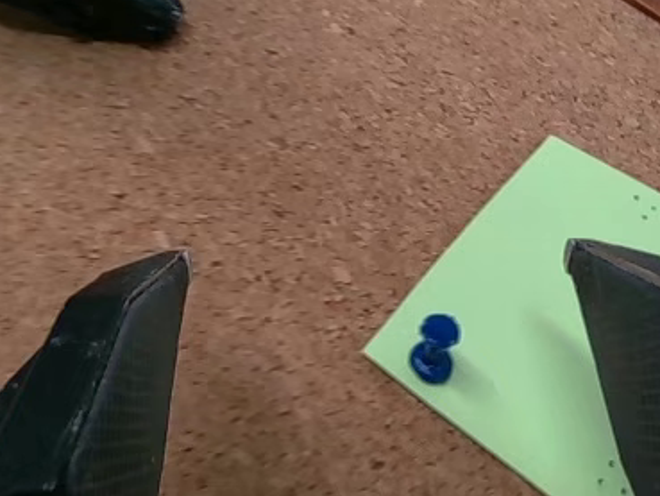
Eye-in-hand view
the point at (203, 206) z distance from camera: 5.6 inches
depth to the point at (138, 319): 3.2 inches
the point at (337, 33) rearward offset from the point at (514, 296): 1.6 inches
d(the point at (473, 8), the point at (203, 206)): 3.9 inches
